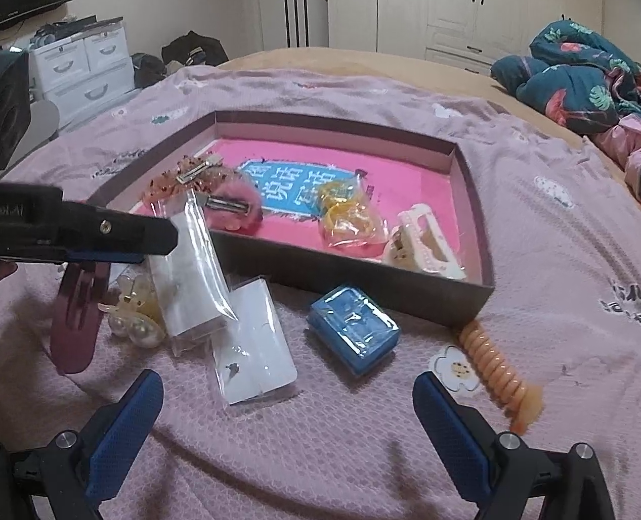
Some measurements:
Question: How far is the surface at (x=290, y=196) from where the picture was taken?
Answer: The surface at (x=290, y=196) has a depth from the camera of 26.8 centimetres.

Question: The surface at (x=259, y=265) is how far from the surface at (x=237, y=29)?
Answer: Measured in 3D, the distance from the surface at (x=237, y=29) to the surface at (x=259, y=265) is 335.7 centimetres.

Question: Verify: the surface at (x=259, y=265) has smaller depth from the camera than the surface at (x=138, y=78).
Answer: yep

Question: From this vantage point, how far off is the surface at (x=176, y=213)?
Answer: Seen from the camera, the surface at (x=176, y=213) lies at a depth of 17.0 centimetres.

